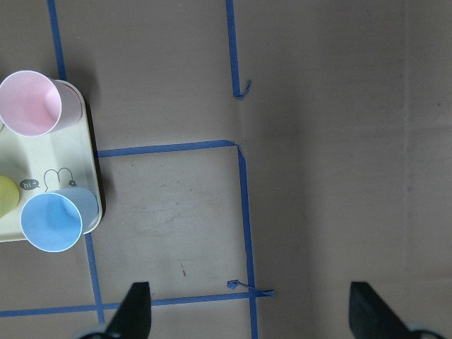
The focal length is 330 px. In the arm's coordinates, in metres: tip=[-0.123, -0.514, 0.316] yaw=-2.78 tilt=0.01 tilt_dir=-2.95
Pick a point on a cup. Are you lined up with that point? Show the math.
Cup: pixel (55, 217)
Spot straight below the gripper: (235, 184)
Gap right in the picture ~ -0.255 m
Gap up in the picture ~ -0.037 m
Picture right, in the arm's axes = (cos(yaw), sin(yaw)) = (cos(-2.78), sin(-2.78)) = (-0.935, -0.354)
Picture up, in the arm's axes = (-sin(yaw), cos(yaw)) = (0.354, -0.935)
Move = gap right * picture right + gap up * picture up = -0.255 * (-0.935, -0.354) + (-0.037) * (0.354, -0.935) = (0.225, 0.125) m
Target = tip + move = (-0.123, -0.514) + (0.225, 0.125) = (0.102, -0.389) m
Distance to move = sqrt(0.225**2 + 0.125**2) = 0.257 m
Lined up (within 0.02 m)? 0.257 >= 0.02, so no
